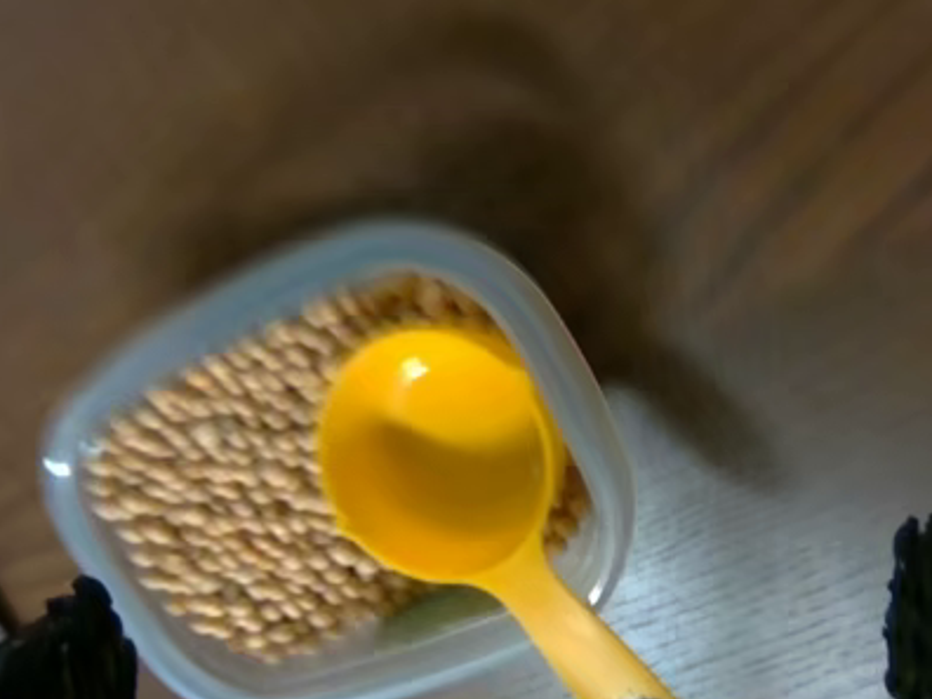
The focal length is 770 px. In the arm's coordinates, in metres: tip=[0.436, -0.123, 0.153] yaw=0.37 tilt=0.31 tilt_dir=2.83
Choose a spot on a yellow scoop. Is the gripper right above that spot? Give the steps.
Yellow scoop: at (443, 453)
Spot straight below the gripper: (575, 422)
Offset right in the picture ≈ -0.039 m
Offset up in the picture ≈ -0.019 m
Picture right, in the arm's axes = (cos(yaw), sin(yaw)) = (cos(0.37), sin(0.37)) = (0.932, 0.362)
Picture up, in the arm's axes = (-sin(yaw), cos(yaw)) = (-0.362, 0.932)
Move = offset right × picture right + offset up × picture up = -0.039 × (0.932, 0.362) + (-0.019) × (-0.362, 0.932) = (-0.029, -0.032) m
Target = tip + move = (0.436, -0.123) + (-0.029, -0.032) = (0.407, -0.155) m
Length of the move = √((-0.029)² + (-0.032)²) = 0.043 m
Lined up (within 0.02 m)? 0.043 ≥ 0.02, so no
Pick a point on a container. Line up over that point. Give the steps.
Container: at (453, 634)
Spot straight below the gripper: (575, 422)
Offset right in the picture ≈ -0.033 m
Offset up in the picture ≈ -0.068 m
Picture right, in the arm's axes = (cos(yaw), sin(yaw)) = (cos(0.37), sin(0.37)) = (0.932, 0.362)
Picture up, in the arm's axes = (-sin(yaw), cos(yaw)) = (-0.362, 0.932)
Move = offset right × picture right + offset up × picture up = -0.033 × (0.932, 0.362) + (-0.068) × (-0.362, 0.932) = (-0.006, -0.075) m
Target = tip + move = (0.436, -0.123) + (-0.006, -0.075) = (0.430, -0.198) m
Length of the move = √((-0.006)² + (-0.075)²) = 0.075 m
Lined up before the move (within 0.02 m)? 0.075 ≥ 0.02, so no
